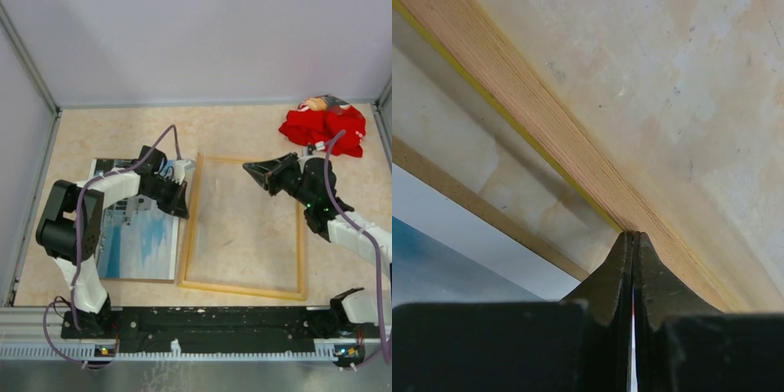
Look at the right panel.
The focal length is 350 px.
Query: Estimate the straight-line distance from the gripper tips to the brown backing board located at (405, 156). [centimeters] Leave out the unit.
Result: 8.9
